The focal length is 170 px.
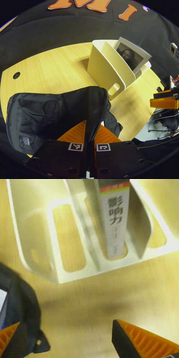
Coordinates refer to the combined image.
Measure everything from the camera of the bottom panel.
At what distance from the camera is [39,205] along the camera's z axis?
12.76 inches

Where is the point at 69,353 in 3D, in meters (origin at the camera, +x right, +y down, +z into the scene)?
(-0.030, 0.180, 0.272)

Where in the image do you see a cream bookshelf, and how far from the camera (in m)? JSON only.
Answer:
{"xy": [35, 218], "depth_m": 0.284}

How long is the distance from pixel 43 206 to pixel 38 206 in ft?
0.13

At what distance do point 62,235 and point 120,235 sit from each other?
0.16 m

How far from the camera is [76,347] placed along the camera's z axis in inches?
10.77

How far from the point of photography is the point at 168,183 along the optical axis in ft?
0.72

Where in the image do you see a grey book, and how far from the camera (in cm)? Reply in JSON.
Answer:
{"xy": [110, 196], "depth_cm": 13.8}

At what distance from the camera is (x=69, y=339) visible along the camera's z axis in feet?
0.92

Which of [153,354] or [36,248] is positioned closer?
[153,354]

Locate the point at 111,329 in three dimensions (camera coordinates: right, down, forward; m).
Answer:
(0.042, 0.120, 0.273)

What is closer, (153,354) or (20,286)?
(153,354)

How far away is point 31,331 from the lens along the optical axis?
276 mm

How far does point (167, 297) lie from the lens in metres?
0.27

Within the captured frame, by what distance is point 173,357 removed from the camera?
7.5 cm

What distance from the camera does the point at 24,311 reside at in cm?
28.1

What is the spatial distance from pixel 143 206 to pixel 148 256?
5.08 inches

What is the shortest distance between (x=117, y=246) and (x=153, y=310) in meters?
0.14
